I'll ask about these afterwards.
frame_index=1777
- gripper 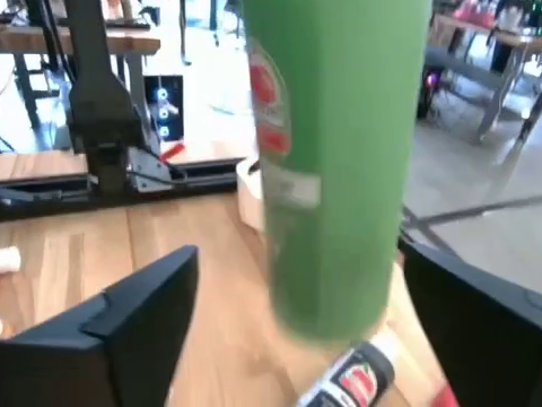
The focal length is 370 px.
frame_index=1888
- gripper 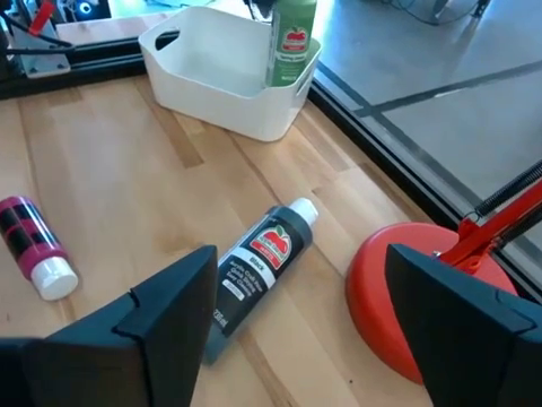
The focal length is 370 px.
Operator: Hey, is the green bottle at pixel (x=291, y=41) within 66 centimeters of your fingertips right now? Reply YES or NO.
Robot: YES
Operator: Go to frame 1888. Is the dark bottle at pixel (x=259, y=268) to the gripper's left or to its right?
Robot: Left
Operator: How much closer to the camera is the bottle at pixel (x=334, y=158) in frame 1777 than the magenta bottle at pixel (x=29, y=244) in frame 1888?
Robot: 19.9 centimeters
